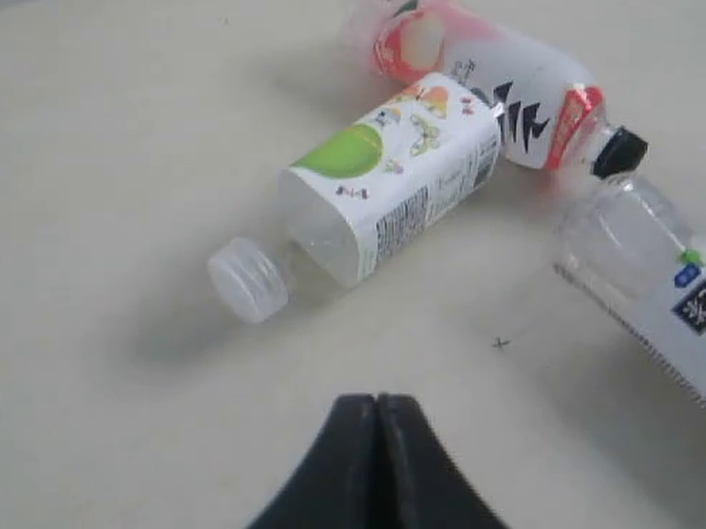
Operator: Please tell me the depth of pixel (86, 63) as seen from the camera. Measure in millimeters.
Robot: 474
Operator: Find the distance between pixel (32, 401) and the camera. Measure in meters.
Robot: 0.34
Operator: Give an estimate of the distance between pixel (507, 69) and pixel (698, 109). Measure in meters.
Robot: 0.16
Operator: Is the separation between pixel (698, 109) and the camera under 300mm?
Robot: no
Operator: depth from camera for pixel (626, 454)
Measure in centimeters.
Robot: 33
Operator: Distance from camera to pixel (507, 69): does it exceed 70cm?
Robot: no
